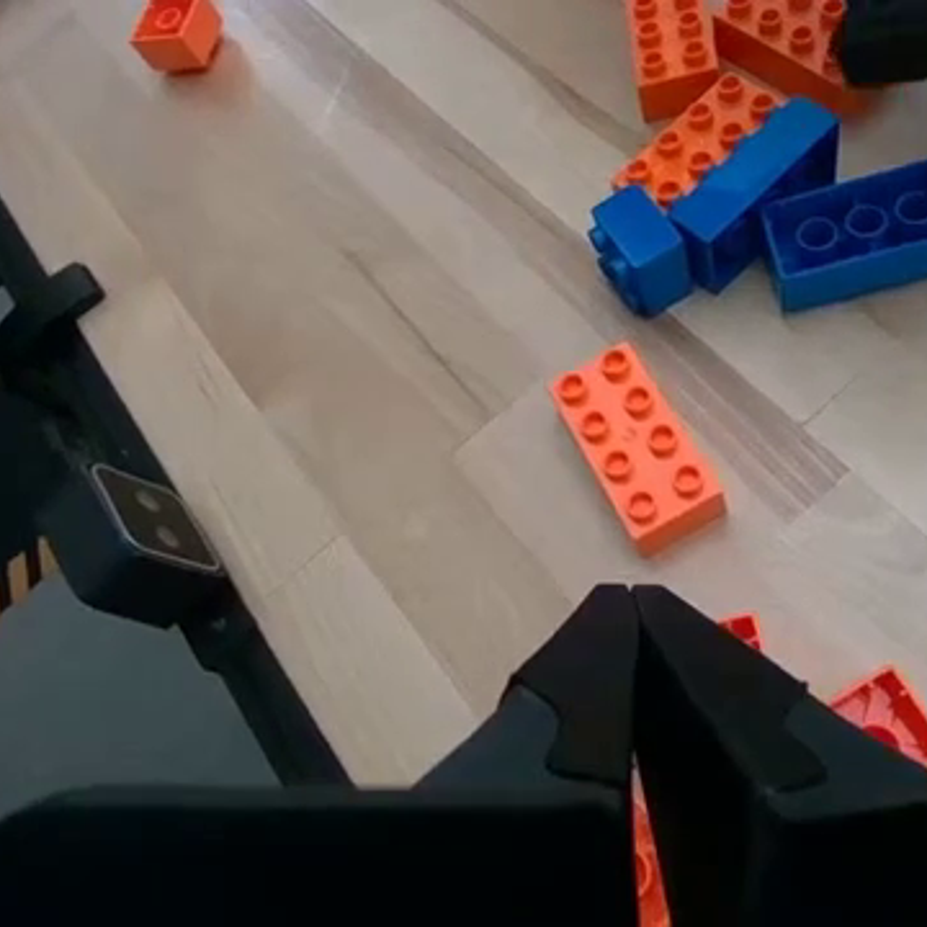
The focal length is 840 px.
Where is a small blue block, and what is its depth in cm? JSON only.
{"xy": [881, 230], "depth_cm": 26.9}
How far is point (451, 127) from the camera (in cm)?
36.3
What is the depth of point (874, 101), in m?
0.32
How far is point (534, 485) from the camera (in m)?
0.29
